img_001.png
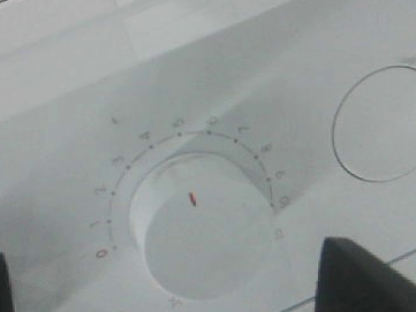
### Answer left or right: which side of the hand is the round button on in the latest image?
Right.

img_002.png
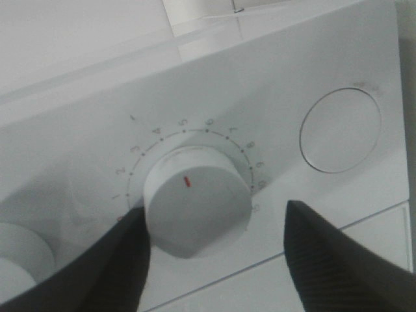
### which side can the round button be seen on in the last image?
Right.

